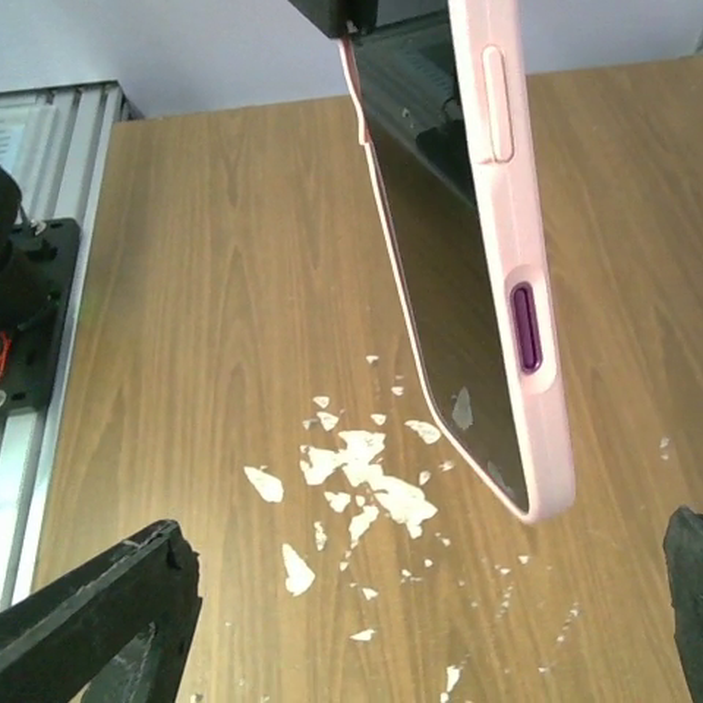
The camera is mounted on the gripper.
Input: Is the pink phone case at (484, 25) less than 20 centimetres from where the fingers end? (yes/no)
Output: Yes
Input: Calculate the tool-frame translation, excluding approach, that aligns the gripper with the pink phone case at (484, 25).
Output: Right by 0.8 centimetres, up by 7.9 centimetres
